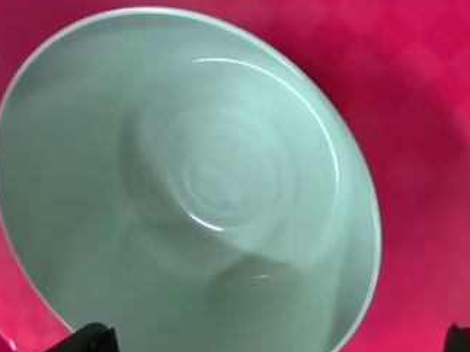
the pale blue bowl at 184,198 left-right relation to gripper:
left
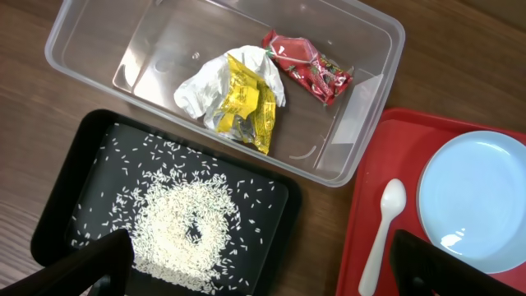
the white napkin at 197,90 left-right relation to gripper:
left
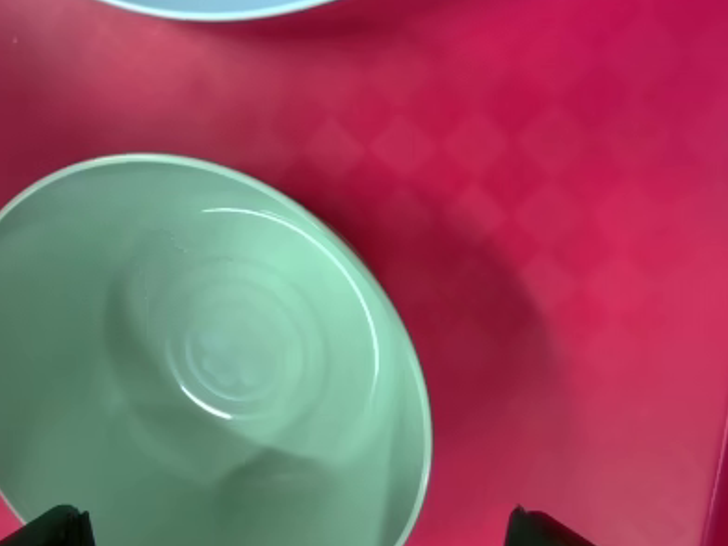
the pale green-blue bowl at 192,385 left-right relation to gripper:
left
